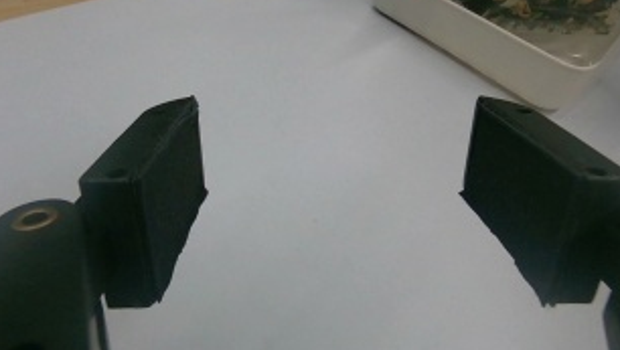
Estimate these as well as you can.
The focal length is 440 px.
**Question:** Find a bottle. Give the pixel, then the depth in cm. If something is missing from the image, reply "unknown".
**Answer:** unknown

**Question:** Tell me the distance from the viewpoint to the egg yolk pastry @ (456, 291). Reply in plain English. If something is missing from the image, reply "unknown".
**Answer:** unknown

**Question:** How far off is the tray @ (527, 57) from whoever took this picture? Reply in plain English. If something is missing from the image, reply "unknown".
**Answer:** The tray @ (527, 57) sits about 34.9 cm away.

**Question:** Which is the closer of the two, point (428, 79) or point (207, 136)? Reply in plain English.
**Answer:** It's point (207, 136).

